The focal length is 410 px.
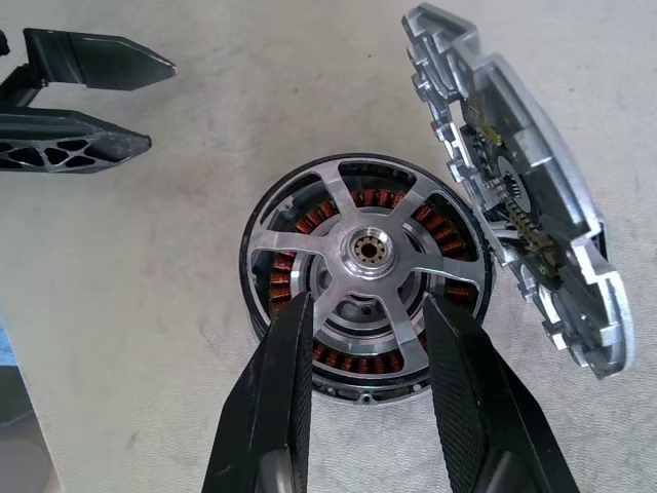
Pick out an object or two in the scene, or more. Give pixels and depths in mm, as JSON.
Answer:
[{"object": "round motor housing", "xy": [248, 269], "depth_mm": 132}, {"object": "spoked rotor", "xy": [365, 248], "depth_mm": 126}]

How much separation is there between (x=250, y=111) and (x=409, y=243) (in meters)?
0.153

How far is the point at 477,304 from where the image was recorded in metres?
0.123

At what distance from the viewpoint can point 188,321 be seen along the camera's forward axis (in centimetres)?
18.8

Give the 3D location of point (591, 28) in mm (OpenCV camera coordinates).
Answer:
(140, -113, 210)

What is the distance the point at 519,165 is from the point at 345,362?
73 millimetres

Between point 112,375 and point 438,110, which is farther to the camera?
point 112,375

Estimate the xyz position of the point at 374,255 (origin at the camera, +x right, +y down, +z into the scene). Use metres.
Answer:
(0.016, 0.003, 0.125)

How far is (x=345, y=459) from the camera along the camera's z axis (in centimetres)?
14.9

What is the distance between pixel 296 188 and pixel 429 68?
5.4cm

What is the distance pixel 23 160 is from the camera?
17.2 centimetres

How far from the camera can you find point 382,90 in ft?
0.732

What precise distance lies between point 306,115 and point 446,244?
0.430ft

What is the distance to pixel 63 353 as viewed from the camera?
0.634 feet

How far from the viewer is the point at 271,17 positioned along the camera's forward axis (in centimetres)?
27.1

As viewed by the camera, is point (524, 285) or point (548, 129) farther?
point (524, 285)

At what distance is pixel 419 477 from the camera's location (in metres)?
0.142

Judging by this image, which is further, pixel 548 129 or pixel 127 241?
pixel 127 241
